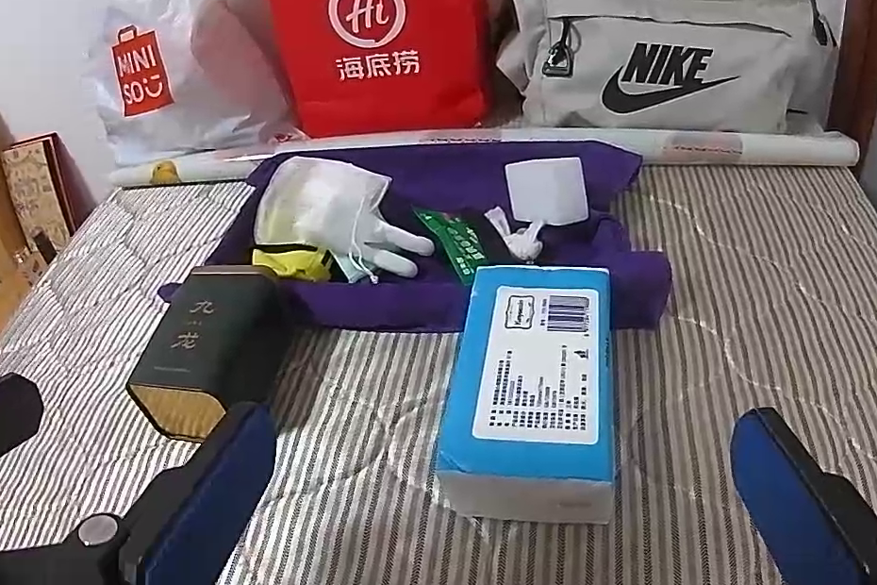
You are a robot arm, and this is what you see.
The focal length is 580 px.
Does the blue tissue pack come in narrower than 4 centimetres? Answer yes or no.

no

Compared to the purple cloth at <432, 175>, is the blue tissue pack down or up on screen?

down

What is the depth of the blue tissue pack relative to the purple cloth at <432, 175>, as seen from the camera: closer or farther?

closer

